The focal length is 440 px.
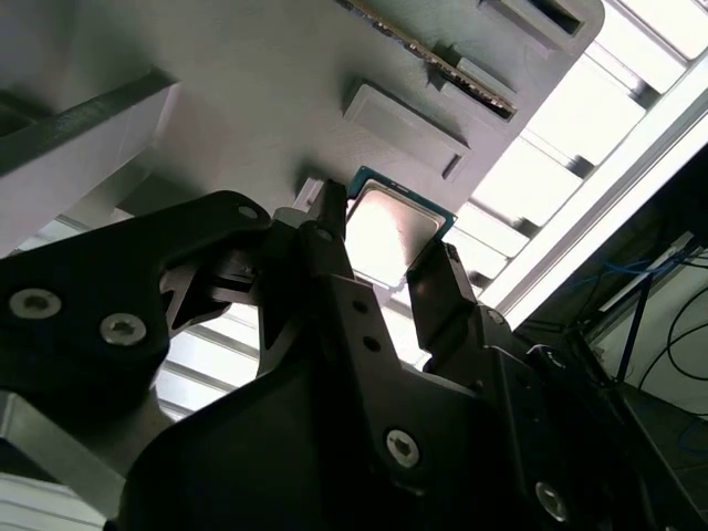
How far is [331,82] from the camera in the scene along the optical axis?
18.9 centimetres

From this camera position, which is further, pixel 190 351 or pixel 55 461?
pixel 190 351

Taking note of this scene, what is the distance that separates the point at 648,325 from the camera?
3.919 ft

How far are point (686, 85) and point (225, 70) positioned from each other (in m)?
0.206

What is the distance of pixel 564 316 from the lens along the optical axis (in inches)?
52.93

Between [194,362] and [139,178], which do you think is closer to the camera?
[139,178]

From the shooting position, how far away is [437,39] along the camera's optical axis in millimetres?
179

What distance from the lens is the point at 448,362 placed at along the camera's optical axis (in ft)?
0.388

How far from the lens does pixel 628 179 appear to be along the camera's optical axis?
0.723 ft

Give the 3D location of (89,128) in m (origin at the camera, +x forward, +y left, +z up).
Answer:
(0.130, 0.079, 0.040)

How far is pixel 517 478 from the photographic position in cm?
6.8

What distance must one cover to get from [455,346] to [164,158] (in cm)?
16.3

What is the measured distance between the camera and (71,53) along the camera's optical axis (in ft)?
0.600

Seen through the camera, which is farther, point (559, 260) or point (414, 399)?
point (559, 260)

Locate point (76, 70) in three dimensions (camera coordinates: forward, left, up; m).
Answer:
(0.186, 0.119, 0.083)

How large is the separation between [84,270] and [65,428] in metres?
0.027

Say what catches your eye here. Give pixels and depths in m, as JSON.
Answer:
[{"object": "cpu", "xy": [391, 229], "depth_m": 0.151}, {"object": "grey fixture plate", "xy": [277, 100], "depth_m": 0.193}]

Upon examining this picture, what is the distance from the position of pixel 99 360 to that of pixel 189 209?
0.047m
